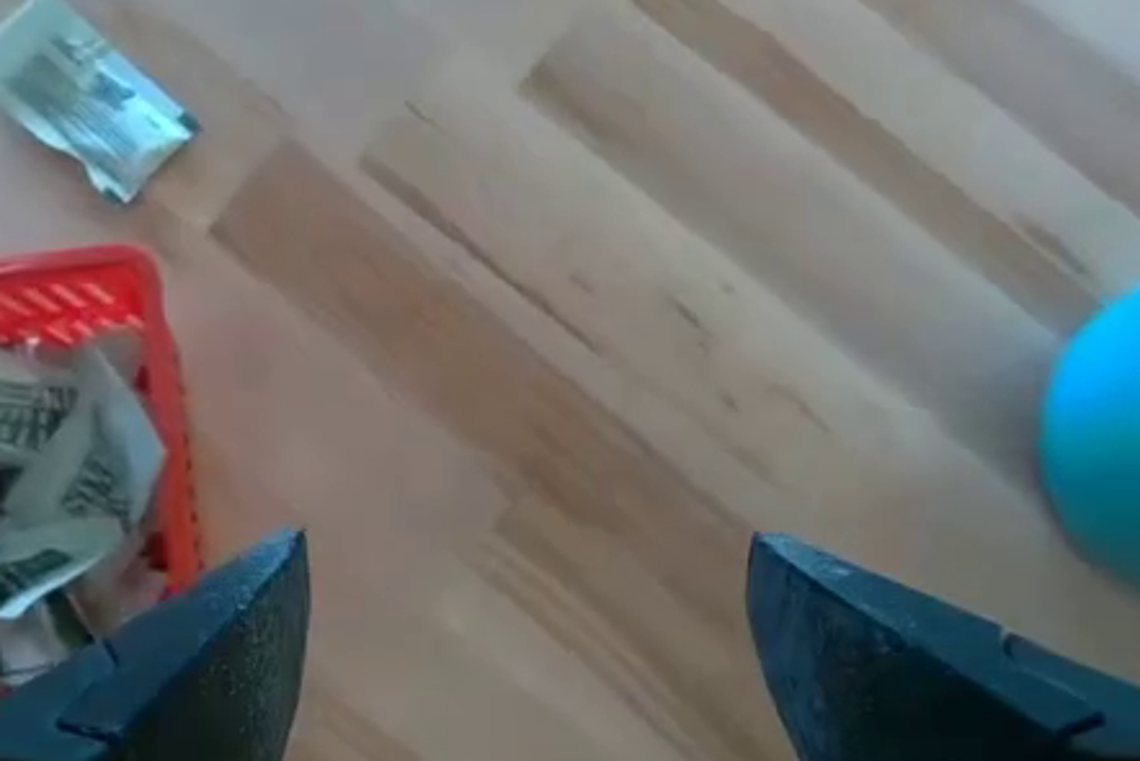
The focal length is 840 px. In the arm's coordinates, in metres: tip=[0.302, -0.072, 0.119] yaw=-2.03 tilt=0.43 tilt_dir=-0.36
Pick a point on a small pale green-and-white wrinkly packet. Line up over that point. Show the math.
Small pale green-and-white wrinkly packet: pixel (47, 68)
Going straight down, the gripper lands at: (517, 514)
Error right in the picture ≈ -0.139 m
Error up in the picture ≈ 0.130 m
Picture right, in the arm's axes = (cos(yaw), sin(yaw)) = (cos(-2.03), sin(-2.03)) = (-0.443, -0.896)
Picture up, in the arm's axes = (-sin(yaw), cos(yaw)) = (0.896, -0.443)
Move = error right × picture right + error up × picture up = -0.139 × (-0.443, -0.896) + 0.130 × (0.896, -0.443) = (0.178, 0.067) m
Goal = tip + move = (0.302, -0.072) + (0.178, 0.067) = (0.480, -0.005) m
Length of the move = √(0.178² + 0.067²) = 0.190 m
Lined up already (within 0.02 m)? 0.190 ≥ 0.02, so no
